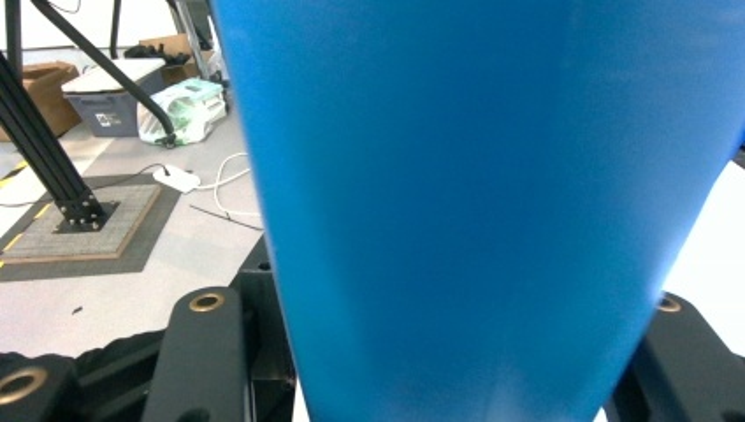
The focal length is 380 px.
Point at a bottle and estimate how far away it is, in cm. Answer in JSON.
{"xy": [466, 176], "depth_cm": 4.3}
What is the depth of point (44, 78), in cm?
233.1
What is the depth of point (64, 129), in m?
2.449
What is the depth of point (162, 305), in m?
1.240
